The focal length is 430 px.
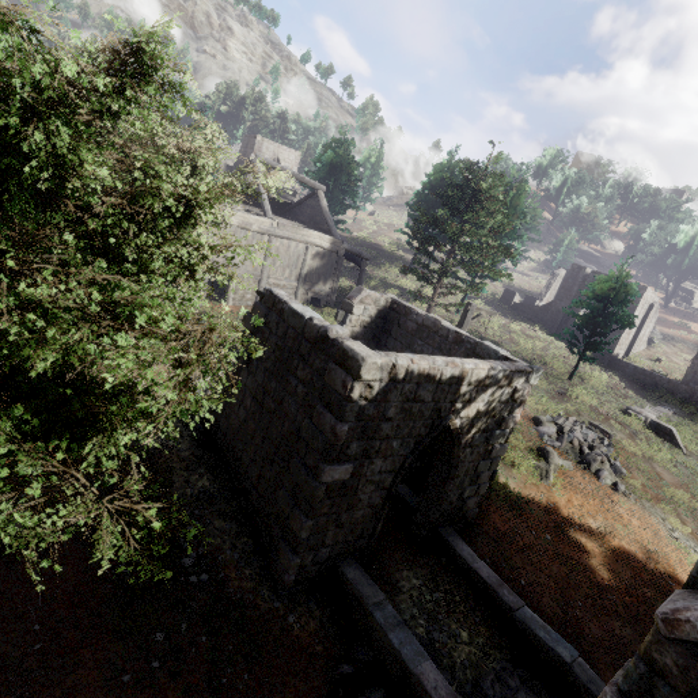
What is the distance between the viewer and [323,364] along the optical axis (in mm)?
8155

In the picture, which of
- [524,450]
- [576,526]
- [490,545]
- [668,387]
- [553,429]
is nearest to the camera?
[490,545]

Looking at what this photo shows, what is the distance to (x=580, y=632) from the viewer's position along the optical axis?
416 inches

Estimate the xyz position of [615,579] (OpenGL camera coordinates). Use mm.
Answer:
(7706, -6632, -12826)

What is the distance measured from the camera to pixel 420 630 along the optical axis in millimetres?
9122

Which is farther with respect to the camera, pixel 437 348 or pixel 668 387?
pixel 668 387

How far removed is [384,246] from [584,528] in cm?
4190

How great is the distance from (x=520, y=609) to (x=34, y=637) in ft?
29.6

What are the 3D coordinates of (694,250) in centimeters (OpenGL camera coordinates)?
(5014, 1441, -6270)

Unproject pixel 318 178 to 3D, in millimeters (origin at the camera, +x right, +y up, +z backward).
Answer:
(-2533, 13976, -35015)

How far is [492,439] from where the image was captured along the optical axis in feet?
35.7

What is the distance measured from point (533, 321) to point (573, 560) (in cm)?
2971

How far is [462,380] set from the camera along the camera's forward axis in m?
9.25

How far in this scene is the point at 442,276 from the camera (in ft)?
80.6

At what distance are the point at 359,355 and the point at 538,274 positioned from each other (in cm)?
6514

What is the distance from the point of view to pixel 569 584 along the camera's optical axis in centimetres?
1199

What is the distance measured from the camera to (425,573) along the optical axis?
1043 centimetres

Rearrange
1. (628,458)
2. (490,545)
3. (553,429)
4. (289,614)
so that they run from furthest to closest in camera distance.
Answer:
(628,458) > (553,429) > (490,545) > (289,614)

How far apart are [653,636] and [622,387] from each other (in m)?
31.2

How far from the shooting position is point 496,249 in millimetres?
24196

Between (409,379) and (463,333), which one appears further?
(463,333)

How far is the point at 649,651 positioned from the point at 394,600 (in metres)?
6.46
